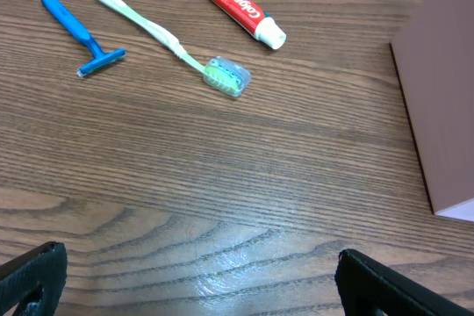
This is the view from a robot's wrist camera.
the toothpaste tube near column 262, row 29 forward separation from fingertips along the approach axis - 21.2 centimetres
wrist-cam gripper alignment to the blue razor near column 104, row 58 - Left 7.7 centimetres / up 4.4 centimetres
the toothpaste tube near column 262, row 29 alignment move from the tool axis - Right 5.7 centimetres / up 6.4 centimetres
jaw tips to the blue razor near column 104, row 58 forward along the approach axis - 17.0 centimetres
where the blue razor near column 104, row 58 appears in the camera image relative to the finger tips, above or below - Above
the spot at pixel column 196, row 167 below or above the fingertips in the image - Above
